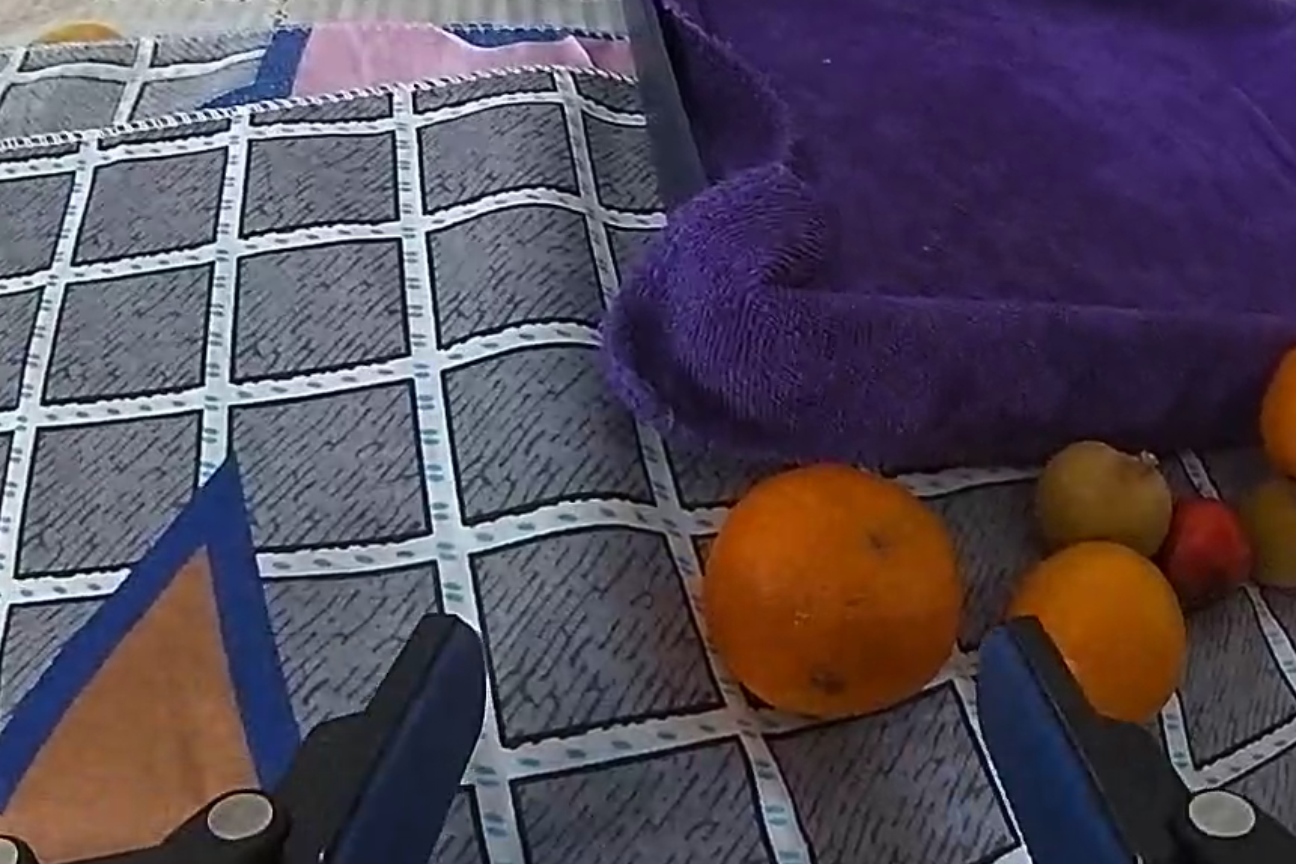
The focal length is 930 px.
Q: If the gripper is at the image centre, which way, left or right, must it move in the image to get away from the purple towel at (1037, 187)?
A) left B) right
A: A) left
Q: Gust hitting the purple towel at (1037, 187) on its outward-facing side: would it move left or right in the photo?
A) right B) left
A: B) left
